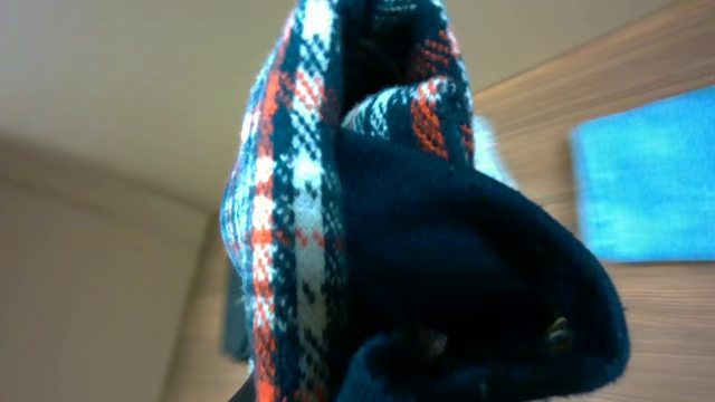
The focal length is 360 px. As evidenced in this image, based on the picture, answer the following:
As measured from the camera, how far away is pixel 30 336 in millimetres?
823

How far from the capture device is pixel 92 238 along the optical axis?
0.945 metres

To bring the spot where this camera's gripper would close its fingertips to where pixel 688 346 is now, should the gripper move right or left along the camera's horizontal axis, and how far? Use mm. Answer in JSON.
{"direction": "right", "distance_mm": 304}

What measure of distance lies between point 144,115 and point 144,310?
56.1 centimetres

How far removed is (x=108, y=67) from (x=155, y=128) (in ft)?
0.579

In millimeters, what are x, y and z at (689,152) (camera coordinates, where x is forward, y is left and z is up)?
(354, -331, 47)

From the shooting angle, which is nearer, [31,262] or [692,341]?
[692,341]

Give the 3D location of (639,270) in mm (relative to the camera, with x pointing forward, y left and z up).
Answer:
(372, -296, -74)

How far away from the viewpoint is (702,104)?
36.2cm

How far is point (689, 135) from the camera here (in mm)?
359

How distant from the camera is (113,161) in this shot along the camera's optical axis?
0.920m

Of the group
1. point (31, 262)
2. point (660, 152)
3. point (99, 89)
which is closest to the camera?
point (660, 152)

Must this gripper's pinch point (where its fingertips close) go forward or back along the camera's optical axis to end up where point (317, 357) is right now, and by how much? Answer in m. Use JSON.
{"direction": "back", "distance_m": 0.033}

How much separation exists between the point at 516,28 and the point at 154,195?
1030 millimetres

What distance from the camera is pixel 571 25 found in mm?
488

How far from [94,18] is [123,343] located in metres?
0.793

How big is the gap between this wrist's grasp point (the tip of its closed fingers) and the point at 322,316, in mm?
36

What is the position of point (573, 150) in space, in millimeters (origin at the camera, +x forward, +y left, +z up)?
(468, -285, 64)

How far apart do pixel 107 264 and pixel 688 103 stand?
3.907ft

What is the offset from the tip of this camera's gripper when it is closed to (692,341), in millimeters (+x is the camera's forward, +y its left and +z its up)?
(232, -307, -94)

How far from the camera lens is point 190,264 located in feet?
3.610

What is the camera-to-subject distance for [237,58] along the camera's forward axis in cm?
57.9

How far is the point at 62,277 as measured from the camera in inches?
34.88

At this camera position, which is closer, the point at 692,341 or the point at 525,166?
the point at 692,341

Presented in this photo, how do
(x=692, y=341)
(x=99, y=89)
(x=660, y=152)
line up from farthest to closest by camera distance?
(x=99, y=89)
(x=660, y=152)
(x=692, y=341)

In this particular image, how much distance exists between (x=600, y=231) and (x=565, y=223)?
2.21 inches

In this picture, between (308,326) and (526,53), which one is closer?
(308,326)
